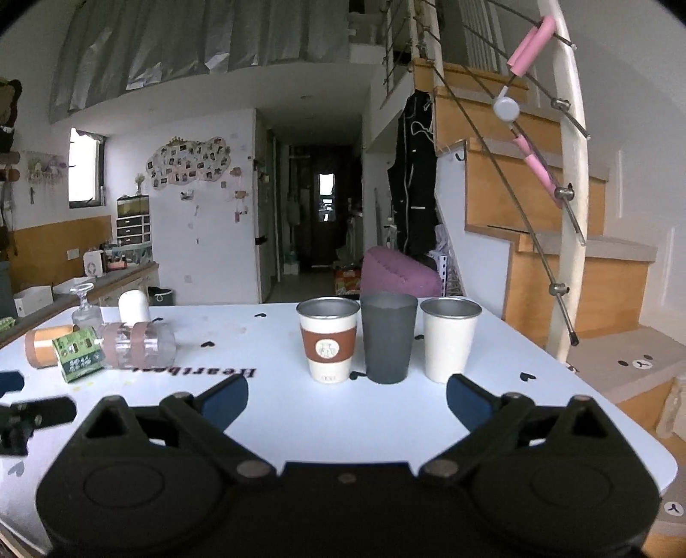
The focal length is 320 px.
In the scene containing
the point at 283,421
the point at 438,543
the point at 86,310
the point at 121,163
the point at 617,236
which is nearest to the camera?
the point at 438,543

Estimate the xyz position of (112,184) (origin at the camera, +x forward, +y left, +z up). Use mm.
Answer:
(2473, 2461, 1171)

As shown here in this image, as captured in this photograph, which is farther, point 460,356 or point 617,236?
point 617,236

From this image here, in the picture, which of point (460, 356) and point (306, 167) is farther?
point (306, 167)

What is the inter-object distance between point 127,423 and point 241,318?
62.1 centimetres

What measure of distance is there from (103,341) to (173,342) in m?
0.121

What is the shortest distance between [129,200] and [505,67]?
3184 millimetres

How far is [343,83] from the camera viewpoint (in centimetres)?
202.5

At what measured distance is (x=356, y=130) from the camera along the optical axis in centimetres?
349.0

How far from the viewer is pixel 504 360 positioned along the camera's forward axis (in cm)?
45.9

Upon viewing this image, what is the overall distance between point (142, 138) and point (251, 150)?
1214 mm

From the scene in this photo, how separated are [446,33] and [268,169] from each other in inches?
90.92

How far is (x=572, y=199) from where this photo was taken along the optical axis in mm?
425

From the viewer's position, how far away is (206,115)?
7.972 ft

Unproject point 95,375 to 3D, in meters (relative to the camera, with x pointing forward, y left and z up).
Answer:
(0.383, 0.411, -0.125)

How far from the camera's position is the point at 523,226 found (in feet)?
2.593

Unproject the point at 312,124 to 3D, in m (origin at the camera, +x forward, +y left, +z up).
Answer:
(3.225, 0.426, 1.960)

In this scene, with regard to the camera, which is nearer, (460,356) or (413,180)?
(460,356)

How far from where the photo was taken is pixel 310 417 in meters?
0.345

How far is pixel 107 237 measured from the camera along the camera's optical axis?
2513 millimetres

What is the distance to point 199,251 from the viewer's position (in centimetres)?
278.0

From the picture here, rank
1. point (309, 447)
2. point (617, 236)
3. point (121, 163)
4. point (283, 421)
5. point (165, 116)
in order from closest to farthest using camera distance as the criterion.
point (309, 447), point (283, 421), point (617, 236), point (165, 116), point (121, 163)

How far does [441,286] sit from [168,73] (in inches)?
83.70
